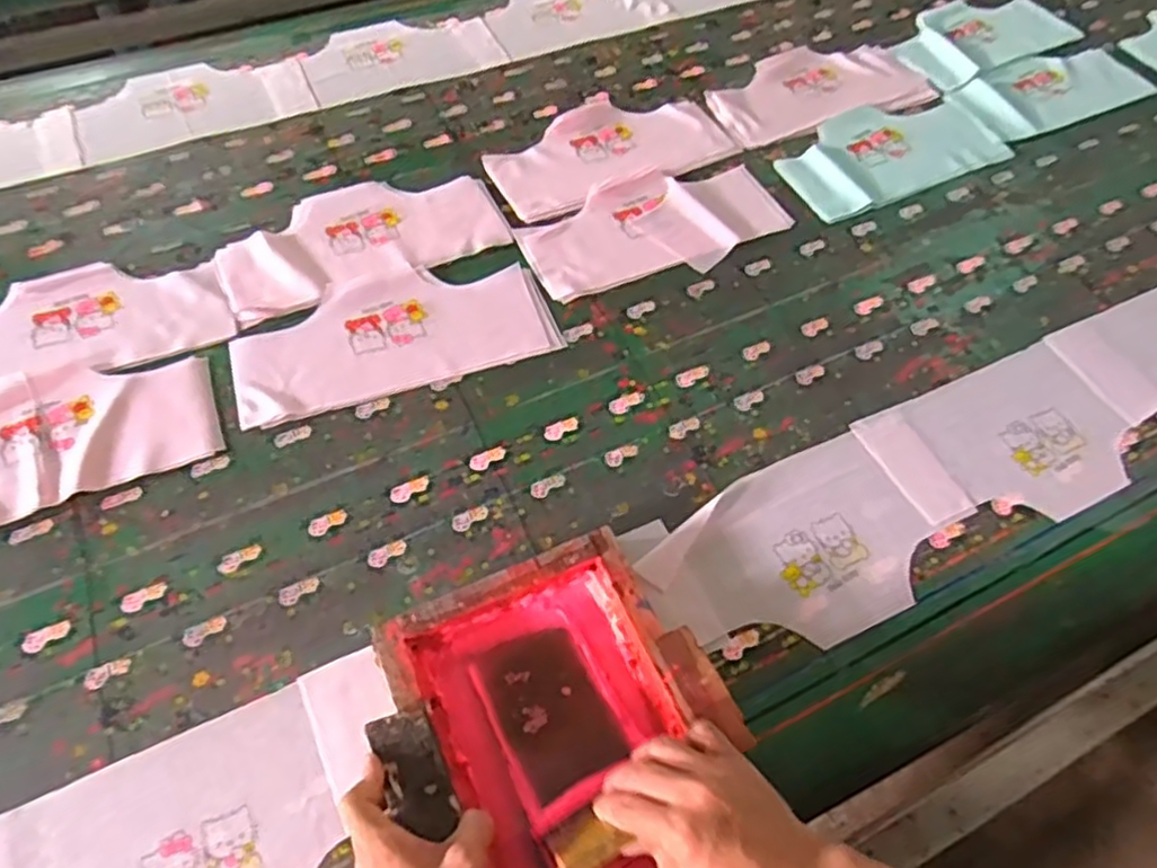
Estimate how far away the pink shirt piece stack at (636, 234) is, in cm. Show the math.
Edges: (523, 255), (775, 200)
Physical span ~ 30.2 cm
Span in the image = sqrt((775 - 523)**2 + (255 - 200)**2) = 258 px
Focal length ~ 760 px
Depth = focal length * physical span / span in the image = 760 * 30.2 / 258 = 89.0 cm
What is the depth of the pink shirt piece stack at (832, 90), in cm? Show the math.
Edges: (713, 115), (905, 65)
Physical span ~ 27.3 cm
Span in the image = sqrt((905 - 713)**2 + (115 - 65)**2) = 198 px
Depth = focal length * physical span / span in the image = 760 * 27.3 / 198 = 104.8 cm
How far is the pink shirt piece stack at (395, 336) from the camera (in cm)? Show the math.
Edges: (232, 375), (541, 293)
Physical span ~ 33.1 cm
Span in the image = sqrt((541 - 232)**2 + (375 - 293)**2) = 320 px
Depth = focal length * physical span / span in the image = 760 * 33.1 / 320 = 78.6 cm
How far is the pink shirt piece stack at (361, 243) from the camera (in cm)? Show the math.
Edges: (219, 283), (491, 195)
Physical span ~ 32.3 cm
Span in the image = sqrt((491 - 219)**2 + (283 - 195)**2) = 286 px
Depth = focal length * physical span / span in the image = 760 * 32.3 / 286 = 85.8 cm
